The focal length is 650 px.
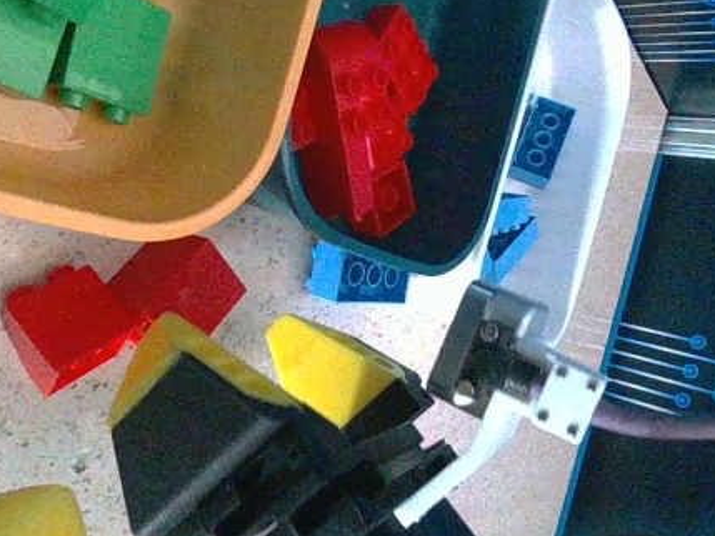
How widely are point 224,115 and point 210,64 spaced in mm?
24

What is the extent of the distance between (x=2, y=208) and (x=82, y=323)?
0.078 m

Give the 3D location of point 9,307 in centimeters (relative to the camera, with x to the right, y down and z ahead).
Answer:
(-11.6, 1.3, 22.1)

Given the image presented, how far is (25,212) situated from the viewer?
16.5 cm

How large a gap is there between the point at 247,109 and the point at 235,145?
1.4cm

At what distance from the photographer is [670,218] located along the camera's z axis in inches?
32.12

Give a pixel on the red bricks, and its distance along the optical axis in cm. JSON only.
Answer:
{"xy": [110, 315], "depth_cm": 23.7}

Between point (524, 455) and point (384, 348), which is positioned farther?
point (524, 455)

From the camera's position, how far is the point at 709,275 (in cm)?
77.5

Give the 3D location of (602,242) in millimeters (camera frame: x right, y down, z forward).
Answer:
(268, -28, 696)

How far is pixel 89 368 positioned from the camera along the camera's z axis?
24.2 centimetres

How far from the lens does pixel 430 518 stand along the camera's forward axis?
21.2cm

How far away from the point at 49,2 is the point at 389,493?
17.3cm

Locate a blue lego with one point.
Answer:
(360, 273)

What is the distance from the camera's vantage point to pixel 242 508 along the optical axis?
190mm

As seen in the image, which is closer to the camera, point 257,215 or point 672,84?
point 257,215

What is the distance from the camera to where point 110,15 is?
0.217m

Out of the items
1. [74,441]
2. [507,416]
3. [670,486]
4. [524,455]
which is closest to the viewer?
[507,416]

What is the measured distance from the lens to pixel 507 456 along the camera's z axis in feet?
1.990
